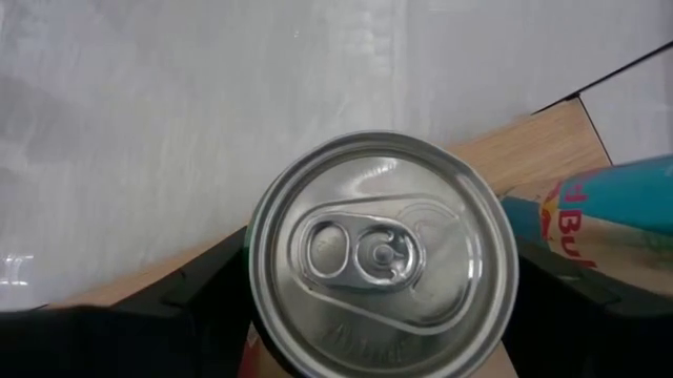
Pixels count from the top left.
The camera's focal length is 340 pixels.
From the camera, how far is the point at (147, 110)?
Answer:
approximately 0.266 m
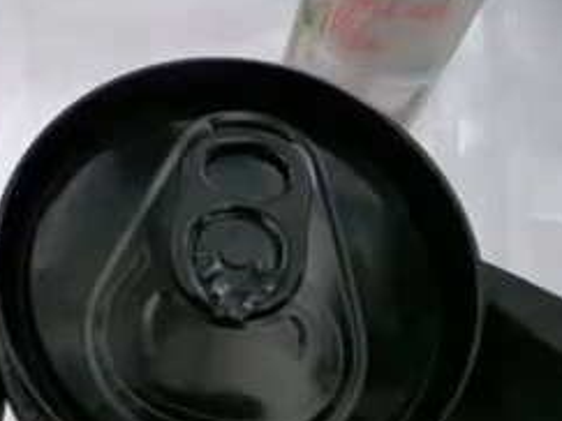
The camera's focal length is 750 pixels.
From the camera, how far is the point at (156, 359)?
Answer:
approximately 0.081 m
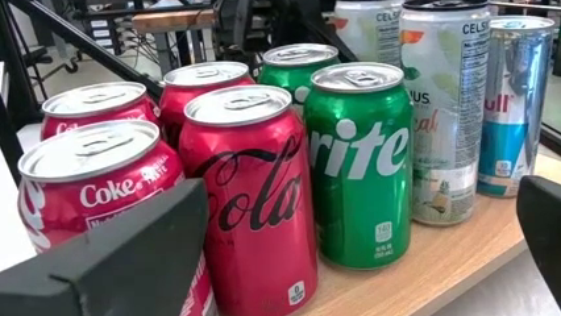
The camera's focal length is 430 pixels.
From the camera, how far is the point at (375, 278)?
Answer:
approximately 0.272 m
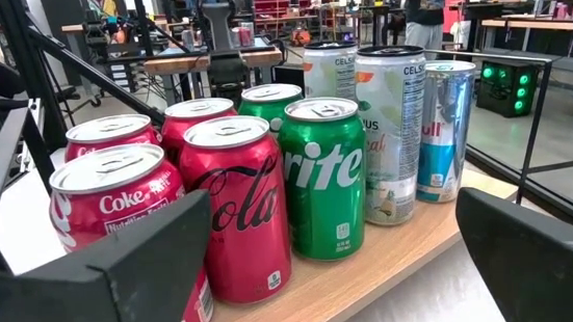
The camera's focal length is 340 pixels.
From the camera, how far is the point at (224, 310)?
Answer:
approximately 0.246 m
